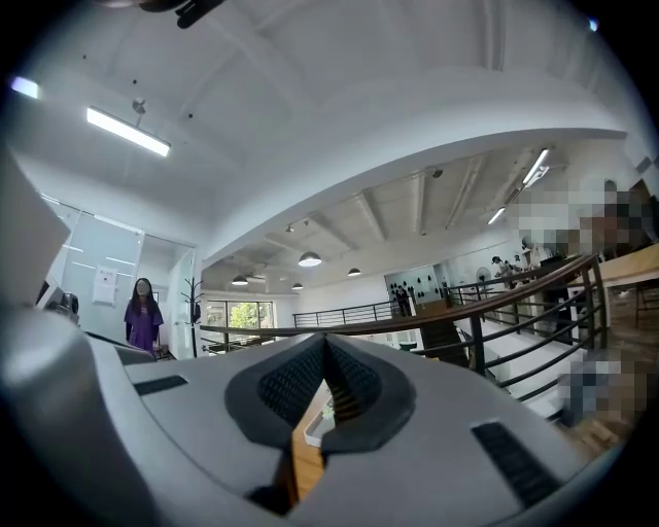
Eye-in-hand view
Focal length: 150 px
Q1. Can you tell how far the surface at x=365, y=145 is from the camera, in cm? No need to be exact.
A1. 131 cm.

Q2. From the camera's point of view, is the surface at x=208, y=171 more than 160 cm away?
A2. Yes.

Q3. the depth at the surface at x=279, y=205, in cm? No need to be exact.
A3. 170 cm.

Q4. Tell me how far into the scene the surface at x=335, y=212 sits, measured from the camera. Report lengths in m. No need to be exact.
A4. 4.49 m.

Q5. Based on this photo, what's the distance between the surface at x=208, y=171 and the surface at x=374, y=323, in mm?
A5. 3682 mm.

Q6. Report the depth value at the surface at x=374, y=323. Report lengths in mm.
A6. 1041 mm.

